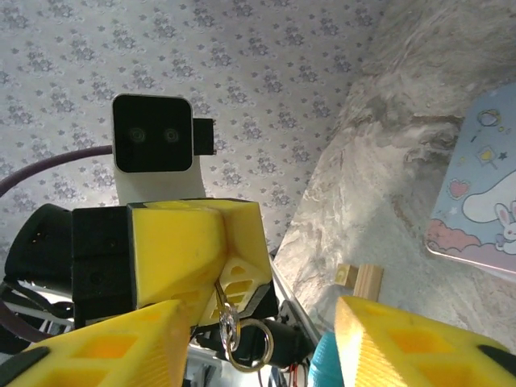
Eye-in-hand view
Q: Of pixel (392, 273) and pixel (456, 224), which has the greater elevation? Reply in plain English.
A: The one that's higher is pixel (456, 224).
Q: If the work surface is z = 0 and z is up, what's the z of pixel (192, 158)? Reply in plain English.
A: Relative to the work surface, the height of pixel (192, 158) is 10.0 inches.
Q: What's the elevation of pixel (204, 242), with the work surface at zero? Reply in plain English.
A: Pixel (204, 242) is 9.5 inches above the work surface.
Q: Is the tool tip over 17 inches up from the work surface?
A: no
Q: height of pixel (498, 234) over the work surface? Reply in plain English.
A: Measured up from the work surface, pixel (498, 234) is at 2.9 inches.
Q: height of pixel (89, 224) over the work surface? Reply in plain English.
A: Relative to the work surface, the height of pixel (89, 224) is 11.3 inches.
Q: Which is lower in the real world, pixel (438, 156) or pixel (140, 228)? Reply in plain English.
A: Of pixel (438, 156) and pixel (140, 228), pixel (438, 156) is lower.
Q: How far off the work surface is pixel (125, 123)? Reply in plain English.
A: Measured up from the work surface, pixel (125, 123) is at 11.6 inches.
